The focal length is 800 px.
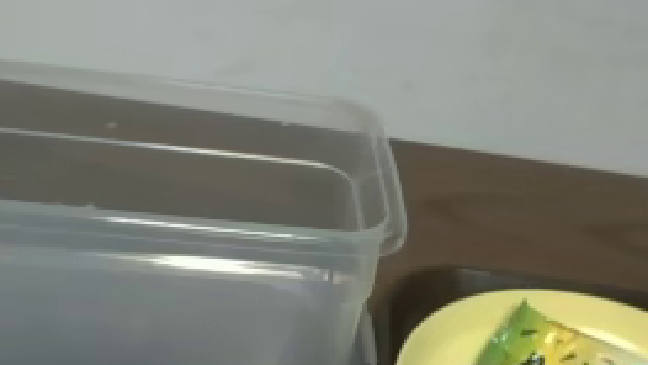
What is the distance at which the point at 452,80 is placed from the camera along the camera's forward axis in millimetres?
591

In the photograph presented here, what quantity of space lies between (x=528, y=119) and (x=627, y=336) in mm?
243

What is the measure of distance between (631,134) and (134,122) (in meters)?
0.38

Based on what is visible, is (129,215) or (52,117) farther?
(52,117)

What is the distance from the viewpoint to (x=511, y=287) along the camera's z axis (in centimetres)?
43.4

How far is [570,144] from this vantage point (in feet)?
1.99

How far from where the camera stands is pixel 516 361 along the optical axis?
36.9 cm

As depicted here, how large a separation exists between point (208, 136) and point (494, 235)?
0.656ft

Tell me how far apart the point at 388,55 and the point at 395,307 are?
0.790 ft

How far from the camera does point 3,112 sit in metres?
0.40

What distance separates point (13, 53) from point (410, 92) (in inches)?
11.65

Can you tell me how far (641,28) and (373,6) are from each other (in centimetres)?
18.9

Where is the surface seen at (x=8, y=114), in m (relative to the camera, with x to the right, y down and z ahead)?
(-0.153, -0.032, 0.395)

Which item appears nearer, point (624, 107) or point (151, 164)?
point (151, 164)

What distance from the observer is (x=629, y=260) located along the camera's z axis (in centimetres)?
49.5

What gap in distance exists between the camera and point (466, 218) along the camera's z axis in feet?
1.69

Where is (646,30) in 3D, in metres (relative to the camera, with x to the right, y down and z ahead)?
(0.226, -0.106, 0.567)

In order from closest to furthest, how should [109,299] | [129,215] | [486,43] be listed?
[129,215] < [109,299] < [486,43]

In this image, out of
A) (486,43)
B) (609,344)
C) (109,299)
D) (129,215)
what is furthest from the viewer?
(486,43)

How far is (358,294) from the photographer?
294 mm

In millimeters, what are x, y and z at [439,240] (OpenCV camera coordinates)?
(71, 36, 487)

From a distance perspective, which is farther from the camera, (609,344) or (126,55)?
(126,55)

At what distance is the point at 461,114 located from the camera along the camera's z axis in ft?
1.98
